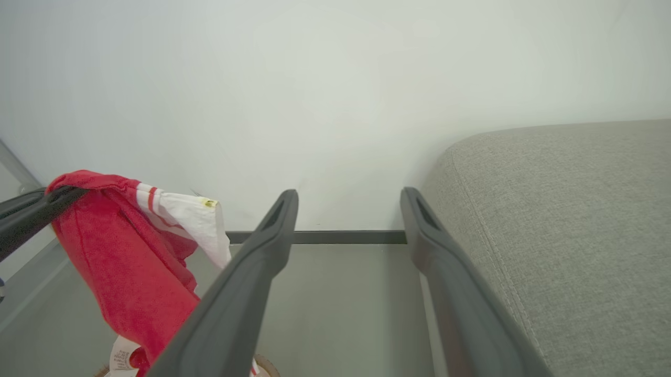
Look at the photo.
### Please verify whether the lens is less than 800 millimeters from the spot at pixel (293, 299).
Yes

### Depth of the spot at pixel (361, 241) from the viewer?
649 millimeters

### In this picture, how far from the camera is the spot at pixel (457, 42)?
357 millimeters

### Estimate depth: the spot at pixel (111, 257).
194 millimeters

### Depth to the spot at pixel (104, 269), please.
191 millimeters

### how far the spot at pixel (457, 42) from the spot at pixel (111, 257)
458 millimeters

